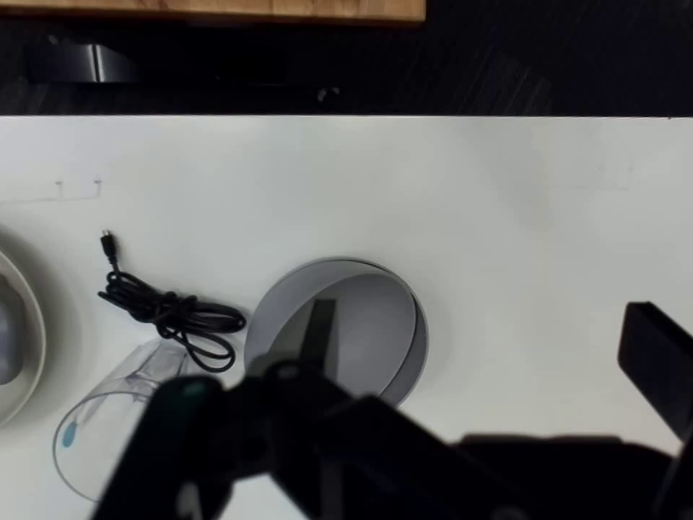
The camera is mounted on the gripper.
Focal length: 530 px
In this picture, how far from the camera is the surface at (432, 43)?
[a] 127.7 cm [b] 74.2 cm [c] 219.9 cm
Answer: [a]
depth check: the surface at (649, 48) beyond the surface at (478, 148)?
[a] No [b] Yes
Answer: [b]
How far does the camera sit from the surface at (91, 376)?
[a] 220.8 cm [b] 27.4 cm [c] 110.1 cm [d] 54.9 cm
Answer: [d]
Can you tell how far the surface at (9, 224) is from the camera?
[a] 50.8 cm [b] 111.1 cm [c] 242.6 cm
Answer: [a]
Can you tell how far the surface at (230, 308) is from the camera?
[a] 31.9 cm [b] 144.0 cm [c] 52.7 cm [d] 87.1 cm
Answer: [c]
Tell me the distance from the viewpoint to the surface at (351, 291).
[a] 25.5 cm [b] 53.3 cm
Answer: [b]
How far apart are the surface at (649, 48) and the surface at (230, 308) in real space, point to point?
[a] 621.5 cm [b] 134.5 cm [c] 289.2 cm
Answer: [b]
